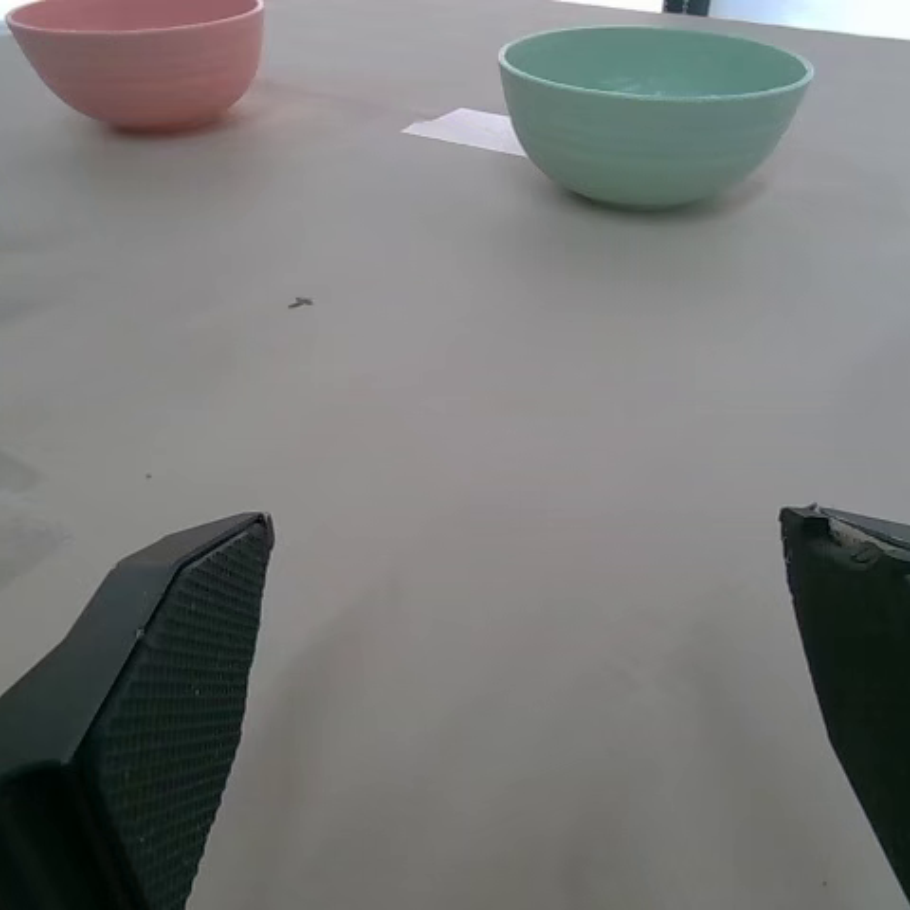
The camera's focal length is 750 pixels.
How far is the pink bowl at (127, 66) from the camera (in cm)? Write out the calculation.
True size ≈ 11.0 cm
Opposite edges: (31, 66), (258, 66)
Size in the image = 258 − 31 = 227 px
Distance from the camera = focal length × true size ÷ size in the image = 750 × 11.0 ÷ 227 = 36.3 cm
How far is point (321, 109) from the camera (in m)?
0.441
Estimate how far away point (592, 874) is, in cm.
11.0
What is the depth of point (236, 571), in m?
0.091
